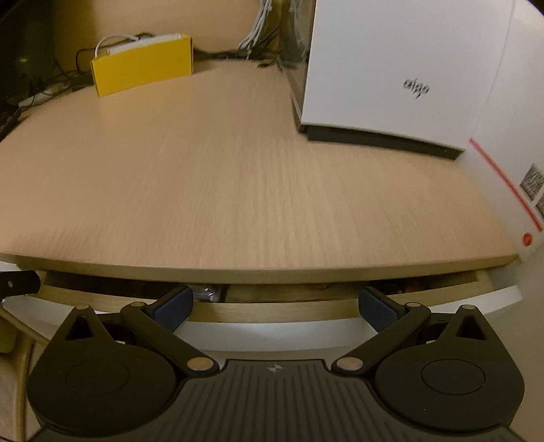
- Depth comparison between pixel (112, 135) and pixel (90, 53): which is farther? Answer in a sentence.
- For pixel (112, 135) versus pixel (90, 53), the deeper object is pixel (90, 53).
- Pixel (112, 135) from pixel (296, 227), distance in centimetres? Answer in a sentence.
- From pixel (112, 135) to pixel (296, 227) it is 24.2 cm.
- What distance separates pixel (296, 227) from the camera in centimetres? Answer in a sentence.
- The camera depth at pixel (296, 227) is 15.6 cm.
